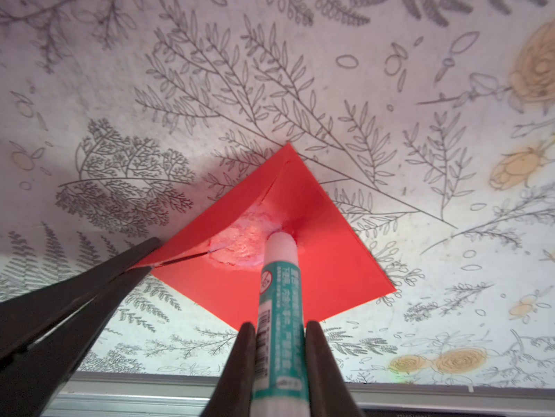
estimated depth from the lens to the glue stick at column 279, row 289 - 8.8 centimeters
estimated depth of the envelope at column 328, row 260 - 13.5 centimeters
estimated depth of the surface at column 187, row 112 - 9.9 centimeters
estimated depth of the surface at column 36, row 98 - 9.7 centimeters
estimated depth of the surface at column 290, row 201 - 11.5 centimeters
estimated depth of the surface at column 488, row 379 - 22.5 centimeters
